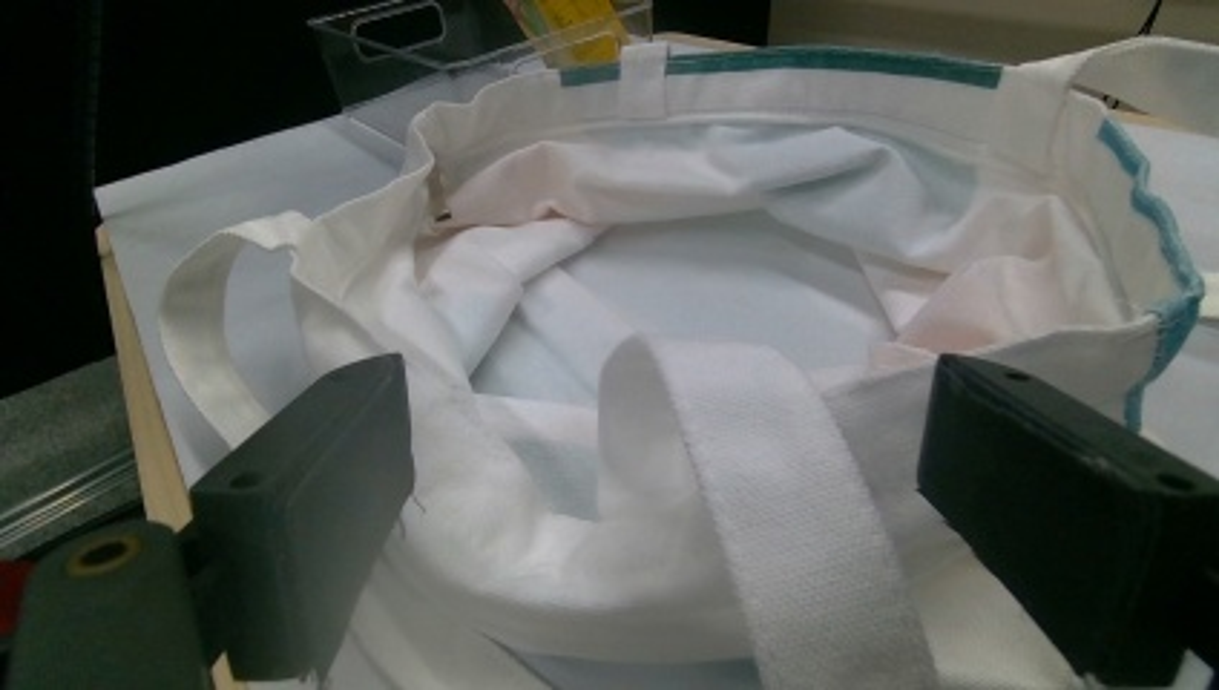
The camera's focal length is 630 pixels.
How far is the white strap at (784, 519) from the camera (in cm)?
8.9
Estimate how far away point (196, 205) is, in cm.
43.2
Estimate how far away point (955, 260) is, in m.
0.223
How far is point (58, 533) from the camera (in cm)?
104.9
